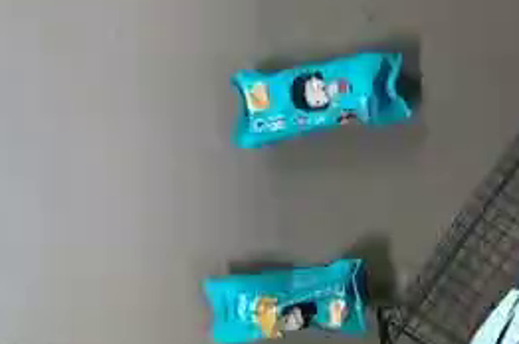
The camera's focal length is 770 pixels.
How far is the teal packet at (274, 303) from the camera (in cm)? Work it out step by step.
True size ≈ 11.2 cm
Edge pixels: (212, 309), (362, 295)
Size in pixels = √((362 - 212)² + (309 - 295)²) = 151 px
Depth = focal length × true size / size in pixels = 770 × 11.2 / 151 = 57.1 cm
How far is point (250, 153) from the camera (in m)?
0.588
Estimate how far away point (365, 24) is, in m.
0.574
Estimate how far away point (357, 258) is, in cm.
59.5
